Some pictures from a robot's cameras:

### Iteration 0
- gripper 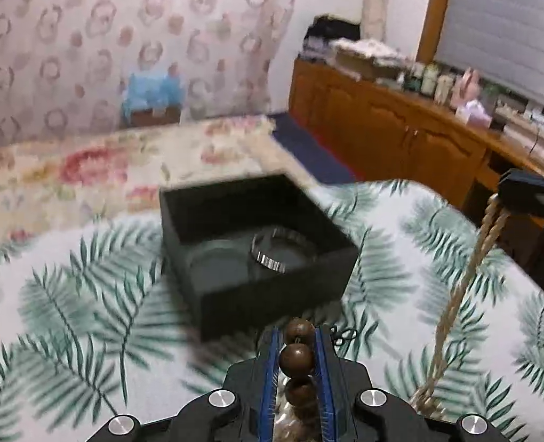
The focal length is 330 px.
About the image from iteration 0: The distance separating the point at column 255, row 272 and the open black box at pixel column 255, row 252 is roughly 0.7 inches.

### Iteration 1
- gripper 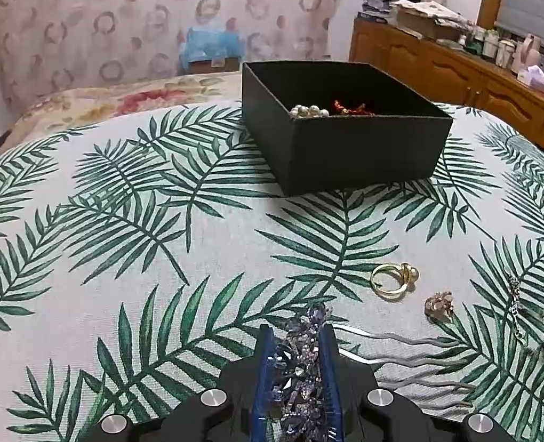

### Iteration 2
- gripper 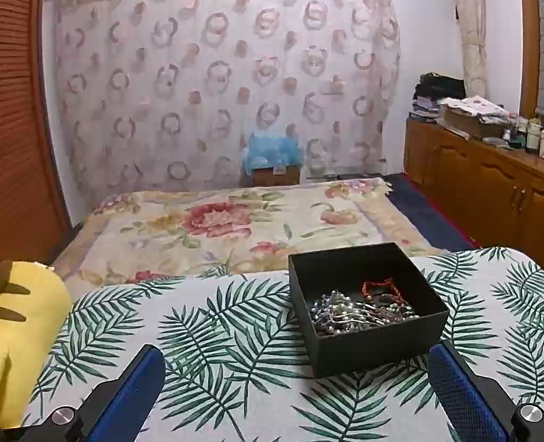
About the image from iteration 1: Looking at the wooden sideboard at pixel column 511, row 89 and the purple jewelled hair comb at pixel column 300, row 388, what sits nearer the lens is the purple jewelled hair comb.
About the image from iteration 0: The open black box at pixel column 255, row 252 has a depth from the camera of 11.0 inches.
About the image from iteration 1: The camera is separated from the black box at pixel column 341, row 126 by 7.3 inches.
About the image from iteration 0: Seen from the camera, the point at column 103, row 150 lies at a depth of 43.8 inches.
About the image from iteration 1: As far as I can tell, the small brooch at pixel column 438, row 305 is 5.8 inches from the camera.
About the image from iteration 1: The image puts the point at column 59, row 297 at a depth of 5.8 inches.
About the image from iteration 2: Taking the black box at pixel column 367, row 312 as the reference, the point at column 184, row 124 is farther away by 67.4 inches.
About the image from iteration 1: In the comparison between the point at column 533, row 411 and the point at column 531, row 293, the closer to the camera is the point at column 533, row 411.
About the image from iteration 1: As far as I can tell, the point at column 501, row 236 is 7.8 inches from the camera.
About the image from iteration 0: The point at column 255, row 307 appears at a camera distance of 8.8 inches.
